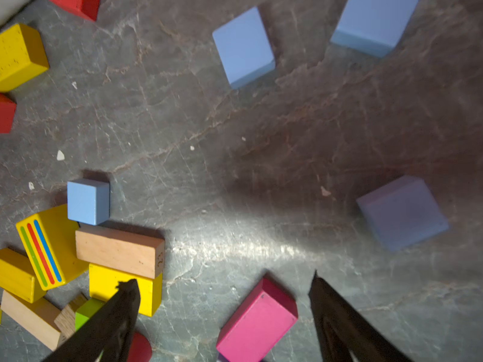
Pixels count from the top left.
(1) Which way, right or left in the image, would the blue cube at pixel [243, 46] be shoved if the striped yellow block at pixel [45, 247] were pushed straight into it?
Solution: Right
(2) In OpenGL-style texture coordinates with v = 0 at the bottom of the image, which has the smaller v, the blue cube at pixel [243, 46] or the pink block at pixel [256, 322]?
Solution: The pink block
(3) Which of the striped yellow block at pixel [45, 247] or the pink block at pixel [256, 322] would a wiper moving downward from the image's top border reach sooner?
Solution: The striped yellow block
(4) Starting at the striped yellow block at pixel [45, 247] and applying the offset to the blue cube at pixel [243, 46] twice, on which side of the blue cube at pixel [243, 46] do you land, right or left?
Solution: Right
